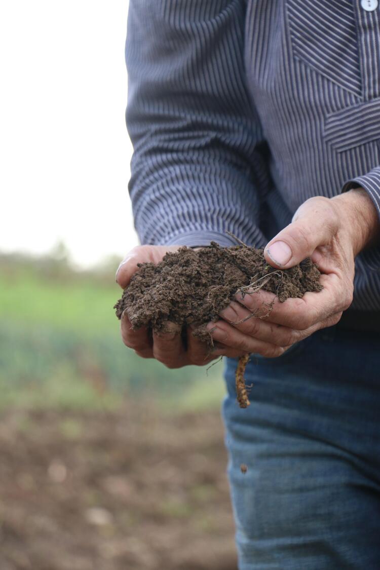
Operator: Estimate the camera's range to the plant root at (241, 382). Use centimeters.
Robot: ~77.7cm
